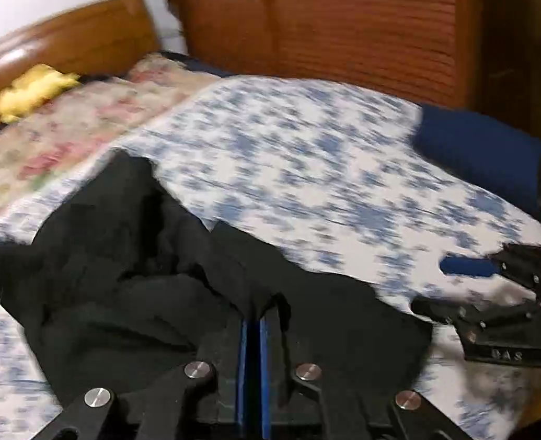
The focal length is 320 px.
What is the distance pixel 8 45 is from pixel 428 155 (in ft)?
6.170

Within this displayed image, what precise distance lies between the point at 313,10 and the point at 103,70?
120.0 centimetres

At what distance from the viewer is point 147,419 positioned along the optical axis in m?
0.060

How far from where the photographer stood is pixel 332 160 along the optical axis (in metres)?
0.536

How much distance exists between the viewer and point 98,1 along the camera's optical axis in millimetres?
1287

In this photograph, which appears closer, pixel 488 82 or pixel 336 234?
pixel 336 234

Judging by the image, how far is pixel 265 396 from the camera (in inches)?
2.96

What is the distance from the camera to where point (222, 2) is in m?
1.072

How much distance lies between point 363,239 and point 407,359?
0.636ft

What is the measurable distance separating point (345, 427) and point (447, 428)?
0.026 metres

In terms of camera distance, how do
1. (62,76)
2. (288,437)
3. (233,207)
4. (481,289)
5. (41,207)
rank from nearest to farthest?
(288,437) < (481,289) < (233,207) < (41,207) < (62,76)

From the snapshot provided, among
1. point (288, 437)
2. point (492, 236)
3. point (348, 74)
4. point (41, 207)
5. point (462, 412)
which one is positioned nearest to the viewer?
point (288, 437)

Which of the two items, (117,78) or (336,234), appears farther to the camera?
(117,78)

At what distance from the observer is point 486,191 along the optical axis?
412 millimetres

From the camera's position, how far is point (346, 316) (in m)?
0.267

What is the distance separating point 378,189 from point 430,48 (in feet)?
1.387

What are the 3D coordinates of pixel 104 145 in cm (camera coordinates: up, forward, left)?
(20.6, 77.3, 44.7)

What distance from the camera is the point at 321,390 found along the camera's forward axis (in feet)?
0.243

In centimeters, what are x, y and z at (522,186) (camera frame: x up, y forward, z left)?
(5.2, 36.2, -36.9)

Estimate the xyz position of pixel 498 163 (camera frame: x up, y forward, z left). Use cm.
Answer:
(8.8, 39.3, -34.7)

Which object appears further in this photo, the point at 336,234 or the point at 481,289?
the point at 336,234

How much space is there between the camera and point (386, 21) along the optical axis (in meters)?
0.641

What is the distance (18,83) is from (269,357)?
1.743 meters
